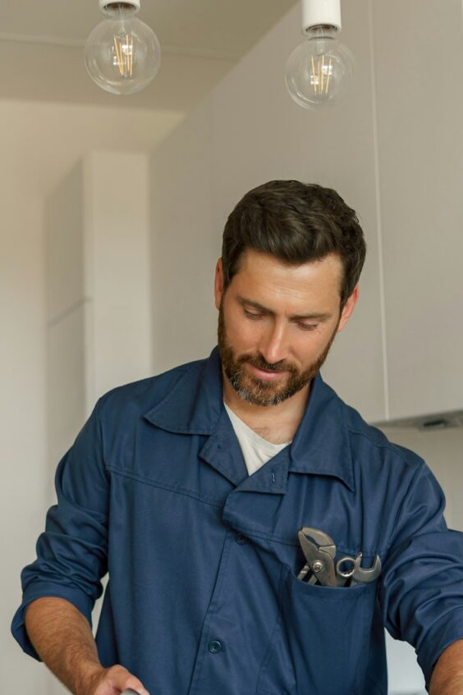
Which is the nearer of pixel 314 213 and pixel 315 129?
pixel 314 213

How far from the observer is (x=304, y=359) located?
66.6 inches

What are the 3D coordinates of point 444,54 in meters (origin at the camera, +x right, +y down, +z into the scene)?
(0.36, -0.50, 2.05)

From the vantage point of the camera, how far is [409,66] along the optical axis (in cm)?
217

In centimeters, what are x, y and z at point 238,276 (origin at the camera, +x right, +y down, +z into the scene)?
(1, -10, 171)

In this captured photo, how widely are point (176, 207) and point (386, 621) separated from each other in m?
1.92

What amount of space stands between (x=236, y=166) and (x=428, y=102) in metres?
0.86

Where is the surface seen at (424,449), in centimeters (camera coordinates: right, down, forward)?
(47, 25, 292)

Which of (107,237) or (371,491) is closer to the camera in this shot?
(371,491)

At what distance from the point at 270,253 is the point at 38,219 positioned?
2606 mm

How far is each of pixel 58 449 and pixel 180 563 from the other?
7.35 ft

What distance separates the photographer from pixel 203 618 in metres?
1.65

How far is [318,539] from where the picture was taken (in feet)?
5.29

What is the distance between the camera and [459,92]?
2.00m

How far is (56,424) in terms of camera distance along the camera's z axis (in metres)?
3.91

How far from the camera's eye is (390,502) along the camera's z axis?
5.40ft

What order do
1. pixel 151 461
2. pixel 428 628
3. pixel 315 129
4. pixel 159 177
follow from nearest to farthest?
1. pixel 428 628
2. pixel 151 461
3. pixel 315 129
4. pixel 159 177

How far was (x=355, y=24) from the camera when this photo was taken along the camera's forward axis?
7.79 ft

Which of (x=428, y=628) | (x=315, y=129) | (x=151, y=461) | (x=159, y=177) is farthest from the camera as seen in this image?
(x=159, y=177)

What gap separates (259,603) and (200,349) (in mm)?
1541

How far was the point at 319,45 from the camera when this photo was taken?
1.54 meters

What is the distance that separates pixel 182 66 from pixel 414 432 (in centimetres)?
160

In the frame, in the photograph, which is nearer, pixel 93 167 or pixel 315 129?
pixel 315 129
